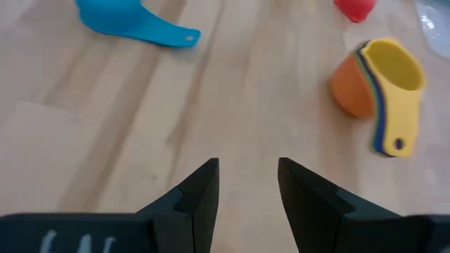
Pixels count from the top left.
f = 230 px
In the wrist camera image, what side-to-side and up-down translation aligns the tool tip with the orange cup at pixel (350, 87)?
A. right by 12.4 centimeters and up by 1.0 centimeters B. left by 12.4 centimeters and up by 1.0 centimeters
A
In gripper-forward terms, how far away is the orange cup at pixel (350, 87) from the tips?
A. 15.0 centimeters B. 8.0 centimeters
A
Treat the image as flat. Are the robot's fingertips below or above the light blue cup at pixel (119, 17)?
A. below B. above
A
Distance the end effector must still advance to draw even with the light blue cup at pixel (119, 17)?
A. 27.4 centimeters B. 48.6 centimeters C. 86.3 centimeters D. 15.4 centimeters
D
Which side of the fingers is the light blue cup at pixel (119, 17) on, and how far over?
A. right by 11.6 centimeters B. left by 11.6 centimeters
B
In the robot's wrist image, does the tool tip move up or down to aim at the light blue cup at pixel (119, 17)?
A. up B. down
A
